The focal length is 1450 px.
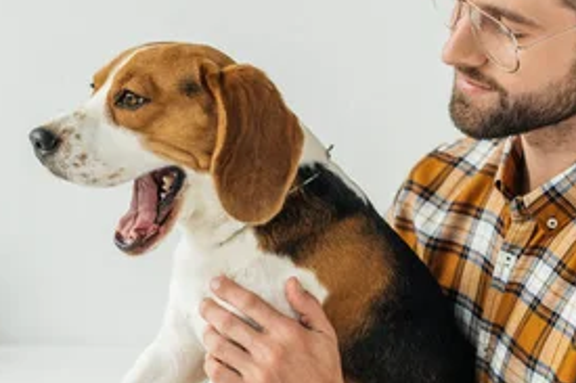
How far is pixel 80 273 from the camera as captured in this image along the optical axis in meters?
2.21

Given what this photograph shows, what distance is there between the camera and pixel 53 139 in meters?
1.41

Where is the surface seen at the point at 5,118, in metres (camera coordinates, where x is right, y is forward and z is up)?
(-0.43, 2.17, 0.11)

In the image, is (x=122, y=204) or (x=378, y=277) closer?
(x=378, y=277)

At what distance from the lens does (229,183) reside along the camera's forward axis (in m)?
1.40

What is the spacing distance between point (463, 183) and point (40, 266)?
82 centimetres

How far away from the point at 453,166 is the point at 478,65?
263mm

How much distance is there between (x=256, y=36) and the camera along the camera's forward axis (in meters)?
2.16

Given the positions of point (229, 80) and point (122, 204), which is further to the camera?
point (122, 204)

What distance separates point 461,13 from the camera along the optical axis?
1.44 metres

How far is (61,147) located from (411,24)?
2.90 feet

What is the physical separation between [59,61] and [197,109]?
786 mm

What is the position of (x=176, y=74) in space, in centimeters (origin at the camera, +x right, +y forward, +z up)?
(-11, 143, 12)

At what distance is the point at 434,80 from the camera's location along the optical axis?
7.16ft

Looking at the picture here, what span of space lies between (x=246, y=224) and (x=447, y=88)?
815 mm

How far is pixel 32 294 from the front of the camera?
2.21m

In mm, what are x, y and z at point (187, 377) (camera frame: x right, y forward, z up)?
(-108, 1557, -202)

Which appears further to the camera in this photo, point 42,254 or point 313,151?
point 42,254

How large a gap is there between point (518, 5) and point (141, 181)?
1.35 ft

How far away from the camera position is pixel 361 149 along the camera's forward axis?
2191mm

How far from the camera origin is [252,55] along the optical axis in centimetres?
216
